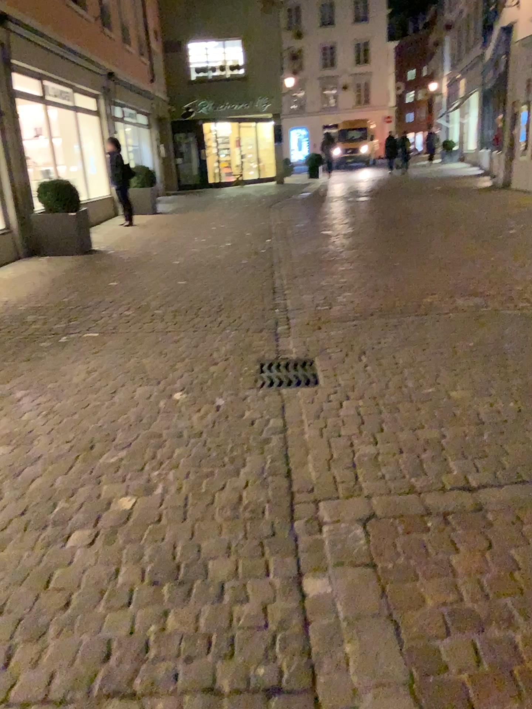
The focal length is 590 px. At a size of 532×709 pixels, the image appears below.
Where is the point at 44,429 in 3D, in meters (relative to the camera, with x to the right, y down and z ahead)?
(-1.13, 0.42, 3.03)

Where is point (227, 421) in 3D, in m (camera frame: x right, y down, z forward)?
(-0.20, 0.39, 3.09)

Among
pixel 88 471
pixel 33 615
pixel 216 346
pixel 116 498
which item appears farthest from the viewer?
pixel 216 346

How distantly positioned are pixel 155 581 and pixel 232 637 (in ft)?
1.17

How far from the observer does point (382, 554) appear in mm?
2012

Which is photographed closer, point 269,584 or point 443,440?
point 269,584

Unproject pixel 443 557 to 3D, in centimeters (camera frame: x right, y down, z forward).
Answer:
(60, 70, 197)

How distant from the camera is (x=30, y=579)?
195 centimetres

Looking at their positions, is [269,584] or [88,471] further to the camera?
[88,471]

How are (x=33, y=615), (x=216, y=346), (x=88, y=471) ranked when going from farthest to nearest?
(x=216, y=346), (x=88, y=471), (x=33, y=615)

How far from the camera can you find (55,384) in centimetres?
361

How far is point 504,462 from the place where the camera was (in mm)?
2531

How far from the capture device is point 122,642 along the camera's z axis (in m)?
1.68

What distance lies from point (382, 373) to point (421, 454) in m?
0.99

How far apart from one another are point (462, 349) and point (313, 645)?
2.66 meters

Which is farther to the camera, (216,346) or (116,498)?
(216,346)

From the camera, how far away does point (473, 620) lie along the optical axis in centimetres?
170

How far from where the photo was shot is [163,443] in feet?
9.37

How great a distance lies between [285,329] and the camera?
4.53m

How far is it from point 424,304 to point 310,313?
953mm

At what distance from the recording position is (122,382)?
11.9 ft

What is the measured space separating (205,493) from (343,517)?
22.7 inches

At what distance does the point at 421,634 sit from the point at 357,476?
0.87 meters
